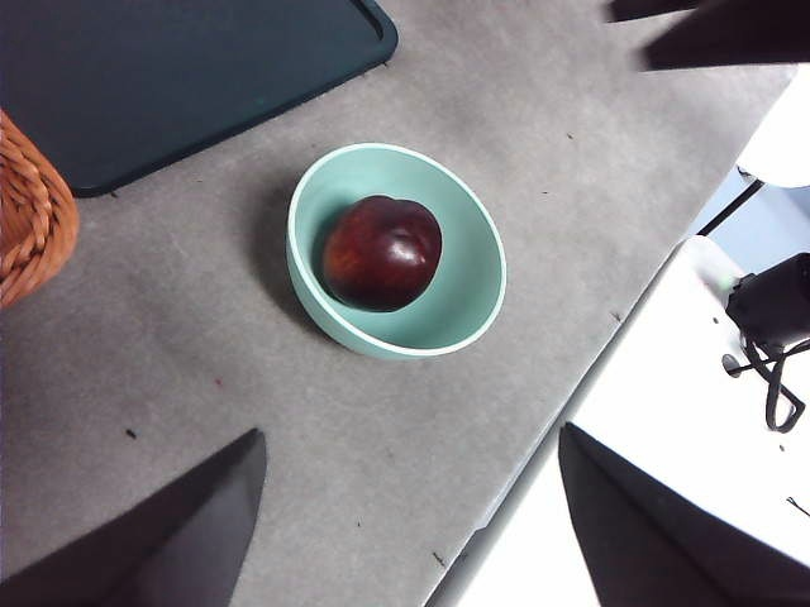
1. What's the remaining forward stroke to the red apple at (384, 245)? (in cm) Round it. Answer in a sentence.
The red apple at (384, 245) lies ahead of the gripper tips, along the gripper axis, by 17 cm.
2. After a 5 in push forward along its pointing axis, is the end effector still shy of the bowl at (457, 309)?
yes
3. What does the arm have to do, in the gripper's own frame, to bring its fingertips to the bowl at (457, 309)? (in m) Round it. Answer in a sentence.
It's 0.02 m to the right, 0.04 m down and 0.20 m forward in the gripper's frame.
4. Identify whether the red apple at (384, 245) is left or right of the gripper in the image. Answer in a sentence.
To line up with the red apple at (384, 245), the gripper must shift left.
